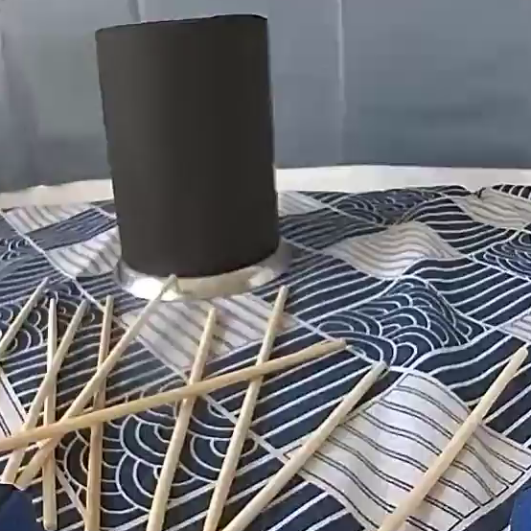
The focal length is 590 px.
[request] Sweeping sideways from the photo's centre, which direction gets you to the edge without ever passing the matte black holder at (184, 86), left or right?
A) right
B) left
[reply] A)
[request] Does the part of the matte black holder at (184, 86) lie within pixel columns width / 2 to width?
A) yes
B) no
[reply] B)
